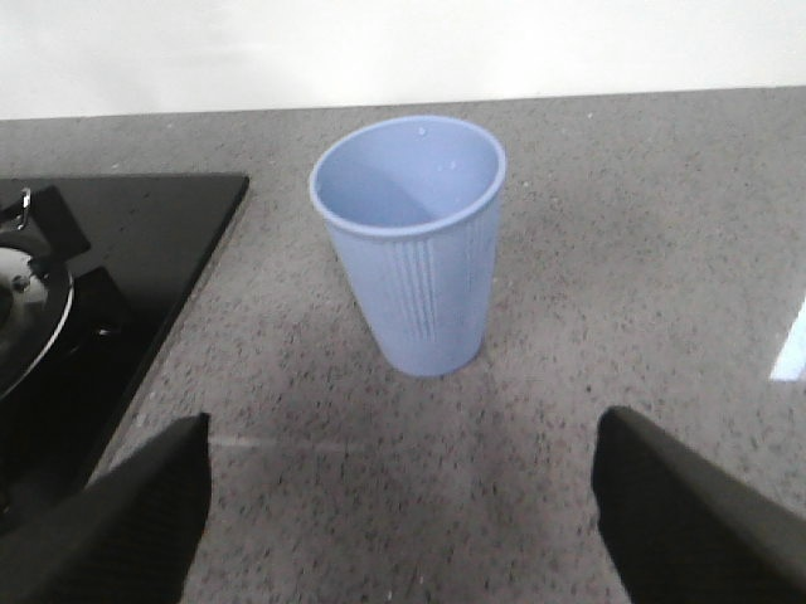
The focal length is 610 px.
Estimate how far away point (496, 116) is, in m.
0.47
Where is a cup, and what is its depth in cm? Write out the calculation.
Location: (404, 191)
Edge pixels: (386, 358), (414, 115)
Apparent size = sqrt((414 - 386)^2 + (358 - 115)^2) = 245 px
Real size: about 11.8 cm
Depth = focal length * real size / apparent size = 610 * 11.8 / 245 = 29.4 cm
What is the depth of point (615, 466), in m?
0.10
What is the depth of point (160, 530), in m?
0.09
